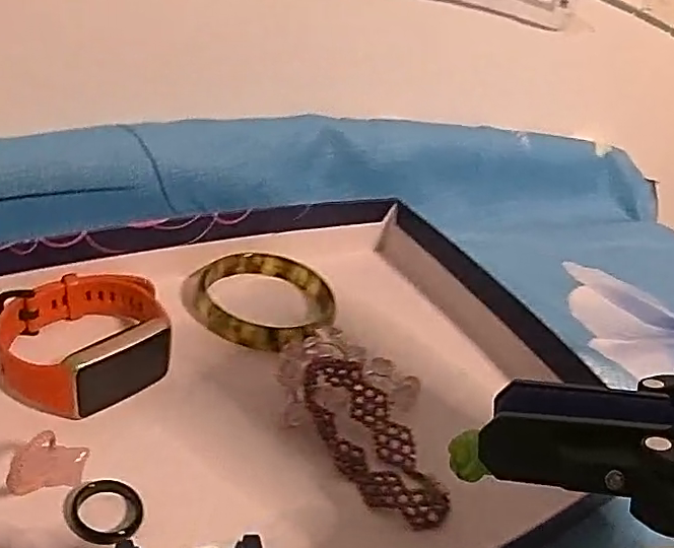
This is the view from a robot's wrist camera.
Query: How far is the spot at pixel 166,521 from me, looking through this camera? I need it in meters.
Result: 0.173 m.
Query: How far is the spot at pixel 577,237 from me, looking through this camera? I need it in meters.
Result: 0.459 m.
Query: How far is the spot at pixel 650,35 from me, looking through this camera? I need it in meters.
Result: 0.546 m.
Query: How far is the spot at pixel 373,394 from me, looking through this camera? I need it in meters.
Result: 0.222 m.
